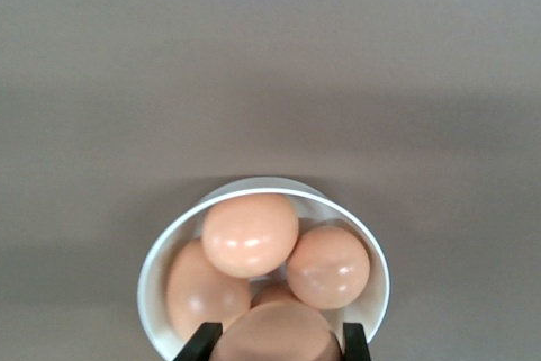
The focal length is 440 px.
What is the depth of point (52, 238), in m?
0.229
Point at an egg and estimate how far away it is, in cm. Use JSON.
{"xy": [328, 263], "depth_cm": 19.8}
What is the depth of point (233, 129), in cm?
21.7
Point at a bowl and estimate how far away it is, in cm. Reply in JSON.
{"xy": [169, 241], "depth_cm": 20.5}
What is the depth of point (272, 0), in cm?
19.7
